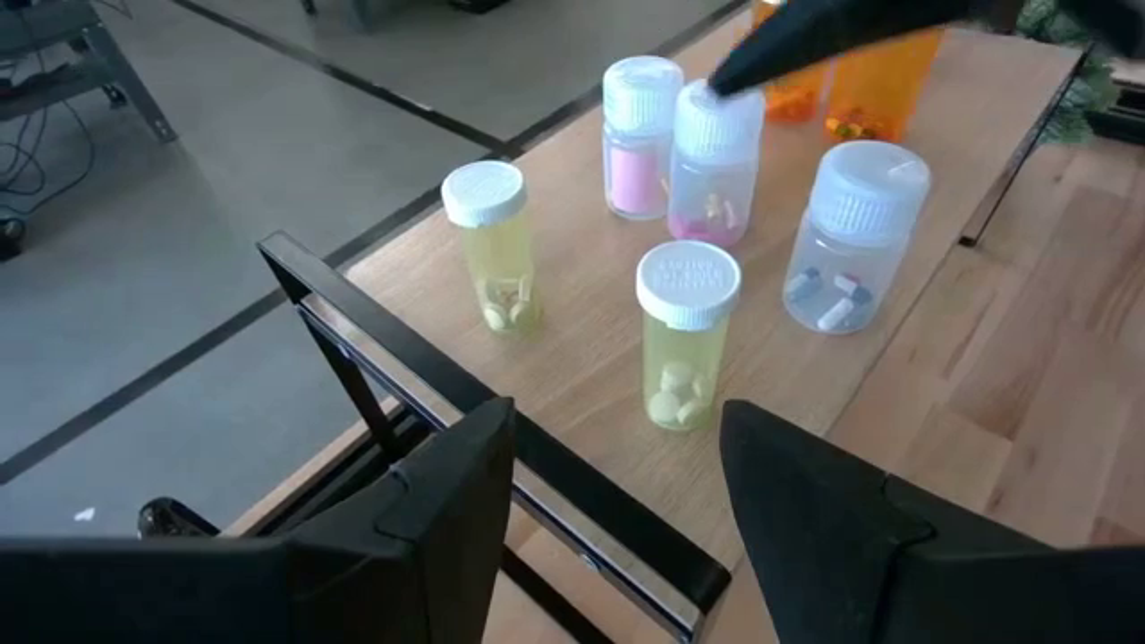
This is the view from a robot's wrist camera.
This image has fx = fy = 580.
1. If the orange bottle at (881,72) were mistakenly moved to exactly where the white cap at (689,276) is, would it shift to the right or left?
1) left
2) right
1
2. After rotating this photo by 360 degrees, is the white cap at (689,276) to the right or left of the yellow-green bottle at (483,188)?
1) right
2) left
1
3. Suppose the yellow-green bottle at (483,188) is moved to where the orange bottle at (881,72) now sits. Which way does it go in the image, left or right?
1) left
2) right
2
